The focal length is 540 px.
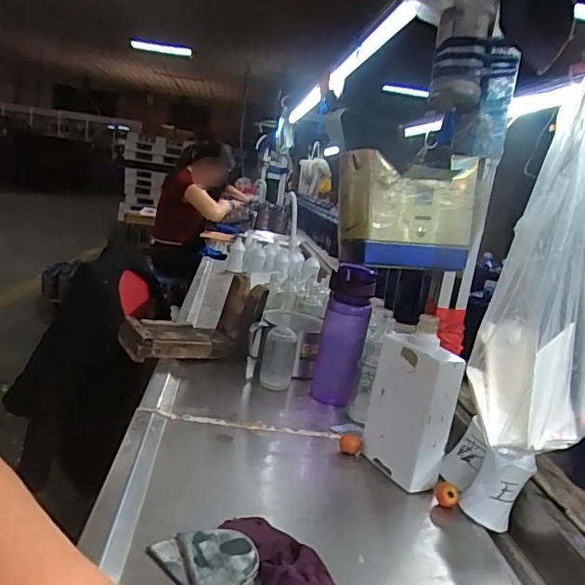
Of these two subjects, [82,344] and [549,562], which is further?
[82,344]

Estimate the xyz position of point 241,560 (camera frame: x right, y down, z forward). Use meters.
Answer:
(-0.043, 0.230, 0.461)

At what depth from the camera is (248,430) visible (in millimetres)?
744

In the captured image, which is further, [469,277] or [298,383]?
[298,383]

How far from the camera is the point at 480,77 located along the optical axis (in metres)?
0.656

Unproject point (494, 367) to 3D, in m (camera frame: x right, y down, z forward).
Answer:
(0.184, 0.068, 0.488)

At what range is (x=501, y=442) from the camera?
0.476m

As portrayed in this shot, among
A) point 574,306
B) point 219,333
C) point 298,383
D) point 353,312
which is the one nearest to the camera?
point 574,306

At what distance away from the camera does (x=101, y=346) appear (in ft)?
4.028

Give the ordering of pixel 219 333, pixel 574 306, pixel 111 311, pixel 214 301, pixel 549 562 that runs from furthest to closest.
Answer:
pixel 214 301
pixel 111 311
pixel 219 333
pixel 549 562
pixel 574 306

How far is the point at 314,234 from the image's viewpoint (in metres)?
2.961

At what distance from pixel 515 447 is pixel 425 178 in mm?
312

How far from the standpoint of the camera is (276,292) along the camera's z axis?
1255 mm

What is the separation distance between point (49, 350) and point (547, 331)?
1.189 meters

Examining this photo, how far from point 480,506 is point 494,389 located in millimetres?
213

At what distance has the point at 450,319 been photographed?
0.712 meters

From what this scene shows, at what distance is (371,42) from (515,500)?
1169mm

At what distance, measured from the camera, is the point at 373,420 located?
0.713 m

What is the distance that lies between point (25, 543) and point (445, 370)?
50.1cm

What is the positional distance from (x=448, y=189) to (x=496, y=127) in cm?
11.4

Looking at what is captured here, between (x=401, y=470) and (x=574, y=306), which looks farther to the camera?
(x=401, y=470)

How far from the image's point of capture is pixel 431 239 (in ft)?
2.134

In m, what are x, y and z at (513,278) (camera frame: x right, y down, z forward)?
(0.198, -0.013, 0.481)
